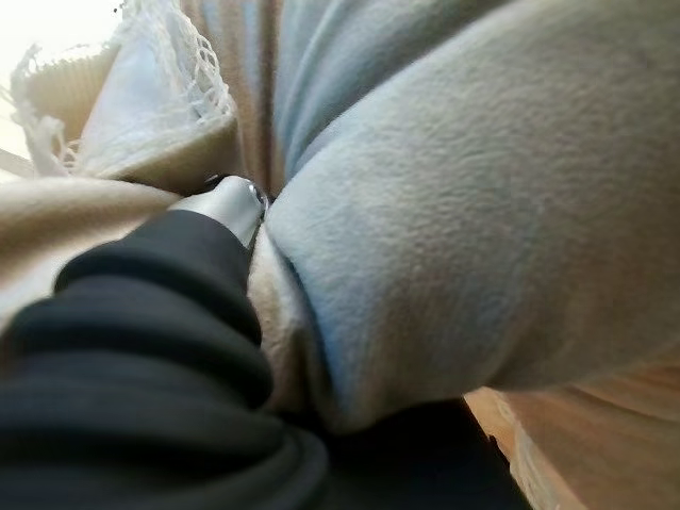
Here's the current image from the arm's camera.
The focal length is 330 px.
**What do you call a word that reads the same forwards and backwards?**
A palindrome

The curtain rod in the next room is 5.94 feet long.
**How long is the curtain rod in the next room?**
5.94 feet

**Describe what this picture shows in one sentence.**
A close-up of a dark, ribbed gripper arm with a silvery tip pressed against folds of soft beige-grey fabric, with pale fringe at the upper left.

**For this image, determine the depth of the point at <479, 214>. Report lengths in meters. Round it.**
approx. 0.06m

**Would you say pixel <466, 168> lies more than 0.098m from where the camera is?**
nope

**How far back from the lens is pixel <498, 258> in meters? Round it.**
approx. 0.06m

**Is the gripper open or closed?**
It can't be clearly told, since its tip is tucked into the fabric.

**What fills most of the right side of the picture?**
Folded beige-grey fabric

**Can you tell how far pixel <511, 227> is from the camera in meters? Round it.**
approx. 0.06m

